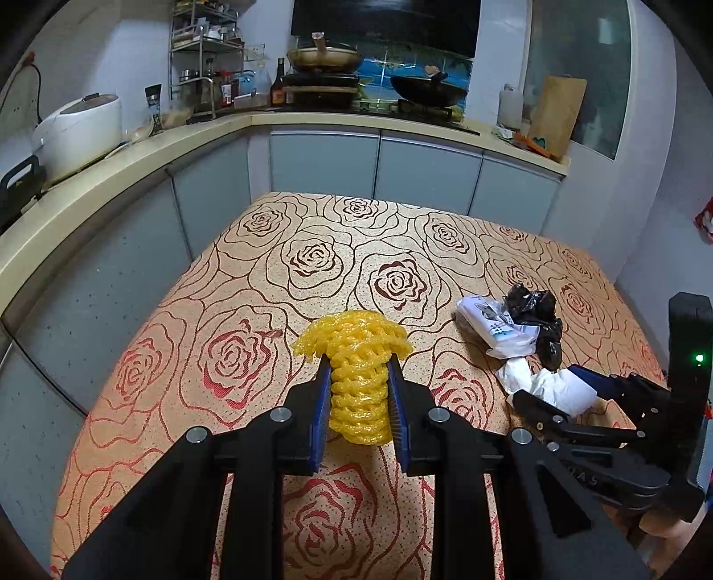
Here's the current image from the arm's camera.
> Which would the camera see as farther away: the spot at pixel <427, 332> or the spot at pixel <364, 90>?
The spot at pixel <364, 90>
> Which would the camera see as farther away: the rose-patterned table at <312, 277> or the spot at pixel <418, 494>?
The rose-patterned table at <312, 277>
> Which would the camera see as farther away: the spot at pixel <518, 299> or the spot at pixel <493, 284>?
The spot at pixel <493, 284>
